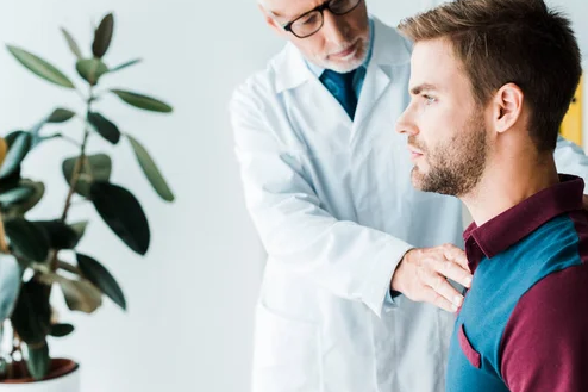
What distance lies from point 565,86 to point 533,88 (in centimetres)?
6

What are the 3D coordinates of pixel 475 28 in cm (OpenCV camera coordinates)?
(25, -24, 106)

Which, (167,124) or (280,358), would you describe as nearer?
(280,358)

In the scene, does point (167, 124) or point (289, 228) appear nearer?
point (289, 228)

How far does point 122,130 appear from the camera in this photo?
2.37 m

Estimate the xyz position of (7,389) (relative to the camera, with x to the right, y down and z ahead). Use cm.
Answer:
(-71, 48, 192)

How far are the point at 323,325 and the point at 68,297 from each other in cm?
68

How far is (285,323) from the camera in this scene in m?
1.70

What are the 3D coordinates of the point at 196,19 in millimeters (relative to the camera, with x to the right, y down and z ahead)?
(-303, -550, 2383)

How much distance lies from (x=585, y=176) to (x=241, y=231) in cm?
124

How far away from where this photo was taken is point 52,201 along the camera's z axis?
2.36 meters

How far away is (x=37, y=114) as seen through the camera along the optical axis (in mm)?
2350

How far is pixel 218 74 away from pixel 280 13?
0.86 metres

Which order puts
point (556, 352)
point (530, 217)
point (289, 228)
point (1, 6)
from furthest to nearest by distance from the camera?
point (1, 6) > point (289, 228) > point (530, 217) > point (556, 352)

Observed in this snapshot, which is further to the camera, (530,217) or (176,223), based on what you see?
(176,223)

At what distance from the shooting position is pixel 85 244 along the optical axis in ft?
7.91

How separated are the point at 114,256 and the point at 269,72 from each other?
0.94 m

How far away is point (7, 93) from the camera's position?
91.9 inches

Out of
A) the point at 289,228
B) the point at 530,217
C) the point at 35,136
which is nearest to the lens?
the point at 530,217

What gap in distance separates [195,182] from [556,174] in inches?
60.2

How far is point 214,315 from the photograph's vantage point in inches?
98.8

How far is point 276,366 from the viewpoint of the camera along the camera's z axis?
1.72 meters

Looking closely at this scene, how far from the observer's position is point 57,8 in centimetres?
232
